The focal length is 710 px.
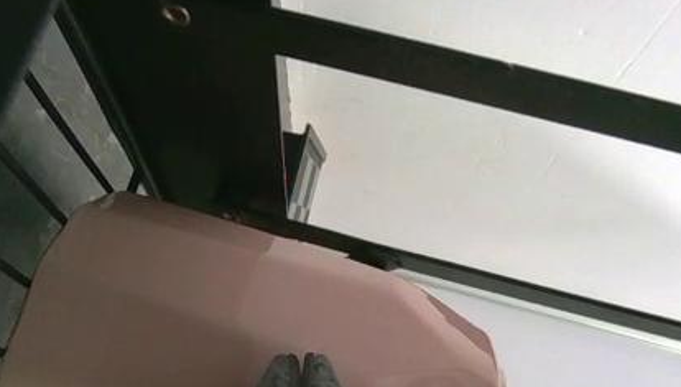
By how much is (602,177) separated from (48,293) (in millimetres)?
599

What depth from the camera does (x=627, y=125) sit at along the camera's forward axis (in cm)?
12.9

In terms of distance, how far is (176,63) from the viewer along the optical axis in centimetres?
15.8

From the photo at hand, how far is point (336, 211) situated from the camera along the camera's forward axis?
3.054 ft

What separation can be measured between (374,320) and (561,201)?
0.621 metres

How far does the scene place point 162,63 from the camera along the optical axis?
159mm

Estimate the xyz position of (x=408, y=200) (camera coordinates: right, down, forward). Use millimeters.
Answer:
(78, 9, 837)

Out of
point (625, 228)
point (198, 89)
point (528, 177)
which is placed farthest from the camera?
point (625, 228)

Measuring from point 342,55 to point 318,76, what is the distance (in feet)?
1.624

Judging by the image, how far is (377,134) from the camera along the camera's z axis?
2.294ft

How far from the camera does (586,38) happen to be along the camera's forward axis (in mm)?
492

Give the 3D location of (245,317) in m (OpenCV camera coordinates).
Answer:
(-0.020, 0.026, 0.147)

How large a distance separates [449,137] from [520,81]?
21.45 inches

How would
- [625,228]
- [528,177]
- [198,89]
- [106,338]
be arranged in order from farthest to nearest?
1. [625,228]
2. [528,177]
3. [198,89]
4. [106,338]

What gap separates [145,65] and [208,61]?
1.8cm

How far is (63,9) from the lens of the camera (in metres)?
0.146

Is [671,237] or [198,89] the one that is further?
[671,237]

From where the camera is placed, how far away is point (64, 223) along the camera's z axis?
0.159 m

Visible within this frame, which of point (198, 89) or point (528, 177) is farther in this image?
point (528, 177)

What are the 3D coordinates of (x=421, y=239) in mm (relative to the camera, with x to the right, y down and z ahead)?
(106, 62, 944)

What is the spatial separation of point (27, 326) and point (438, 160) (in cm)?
59.9

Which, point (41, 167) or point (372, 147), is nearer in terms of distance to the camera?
point (41, 167)

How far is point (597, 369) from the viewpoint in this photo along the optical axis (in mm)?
1008
